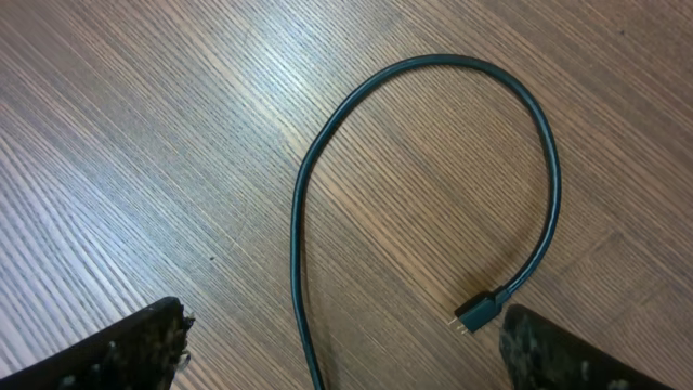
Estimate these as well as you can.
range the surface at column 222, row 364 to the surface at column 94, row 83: 19 cm
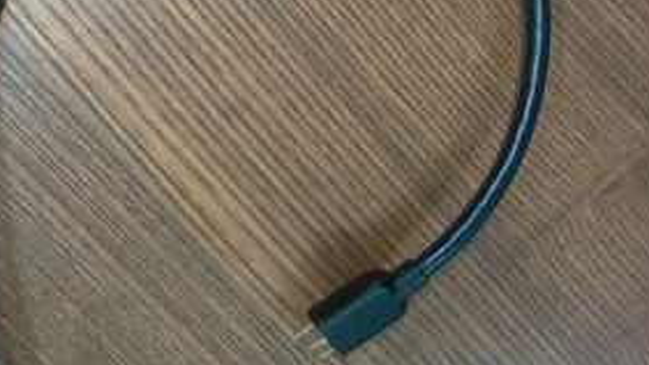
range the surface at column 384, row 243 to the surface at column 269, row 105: 5 cm
